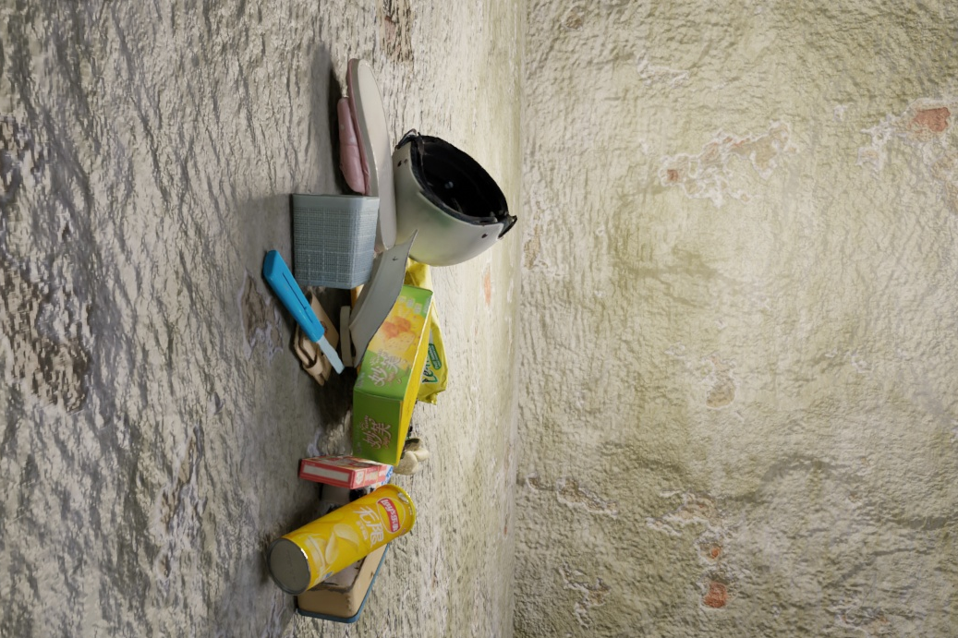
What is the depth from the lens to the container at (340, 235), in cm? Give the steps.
Opposite edges: (334, 195), (334, 288)
Physical size across the view ≈ 11.5 cm
Size in pixels = 288 - 195 = 93 px
Focal length ≈ 850 px
Depth = focal length · physical size / size in pixels = 850 · 11.5 / 93 = 105.1 cm
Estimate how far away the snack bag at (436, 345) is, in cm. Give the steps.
Opposite edges: (417, 262), (434, 404)
Physical size across the view ≈ 24.2 cm
Size in pixels = √((434 - 417)² + (404 - 262)²) = 143 px
Depth = focal length · physical size / size in pixels = 850 · 24.2 / 143 = 143.8 cm
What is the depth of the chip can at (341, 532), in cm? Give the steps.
Opposite edges: (271, 575), (413, 502)
Physical size across the view ≈ 19.9 cm
Size in pixels = √((413 - 271)² + (575 - 502)²) = 160 px
Depth = focal length · physical size / size in pixels = 850 · 19.9 / 160 = 105.7 cm
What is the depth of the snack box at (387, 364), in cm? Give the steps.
Opposite edges: (412, 286), (369, 460)
Physical size across the view ≈ 25.2 cm
Size in pixels = √((412 - 369)² + (460 - 286)²) = 179 px
Depth = focal length · physical size / size in pixels = 850 · 25.2 / 179 = 119.7 cm
